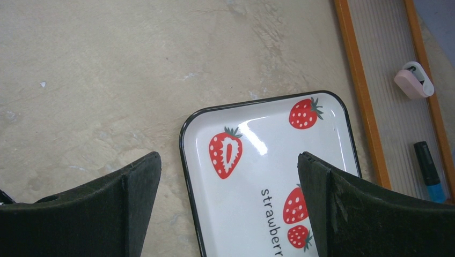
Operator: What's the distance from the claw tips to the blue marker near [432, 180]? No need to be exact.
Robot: 42 cm
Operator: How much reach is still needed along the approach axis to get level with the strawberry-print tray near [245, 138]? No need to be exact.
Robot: 11 cm
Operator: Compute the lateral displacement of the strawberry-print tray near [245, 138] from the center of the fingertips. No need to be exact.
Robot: Right by 2 cm
